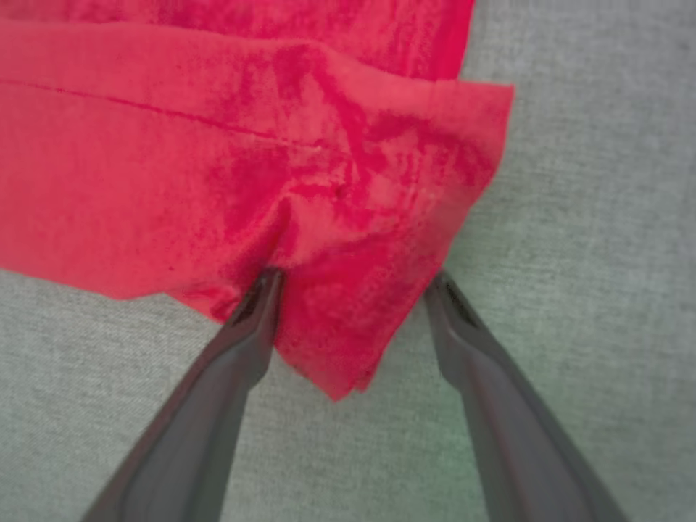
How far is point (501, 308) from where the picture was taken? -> 3.9in.
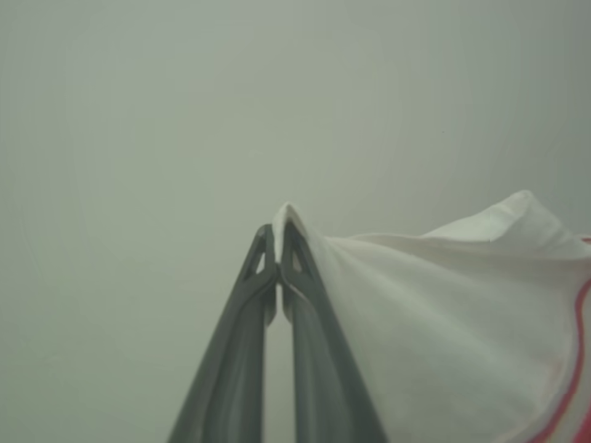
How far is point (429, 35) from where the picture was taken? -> 15.6in.
